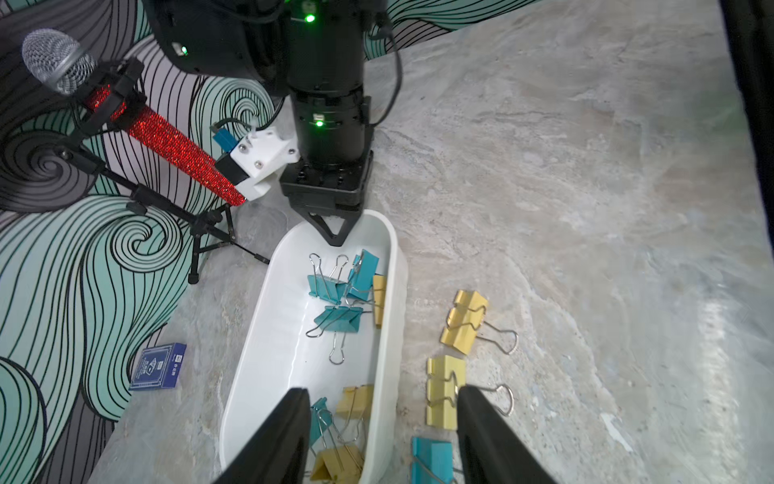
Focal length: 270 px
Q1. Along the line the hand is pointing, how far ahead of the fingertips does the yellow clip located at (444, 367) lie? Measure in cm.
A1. 9.6 cm

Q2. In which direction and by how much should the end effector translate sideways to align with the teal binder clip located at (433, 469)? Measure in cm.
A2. 3.9 cm right

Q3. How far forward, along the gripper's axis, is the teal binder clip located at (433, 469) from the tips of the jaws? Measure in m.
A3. 0.049 m

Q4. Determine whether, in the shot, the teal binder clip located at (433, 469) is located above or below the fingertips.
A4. below

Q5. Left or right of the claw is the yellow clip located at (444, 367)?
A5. right

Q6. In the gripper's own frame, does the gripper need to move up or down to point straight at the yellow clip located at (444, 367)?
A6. down

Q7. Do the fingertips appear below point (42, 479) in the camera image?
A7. no

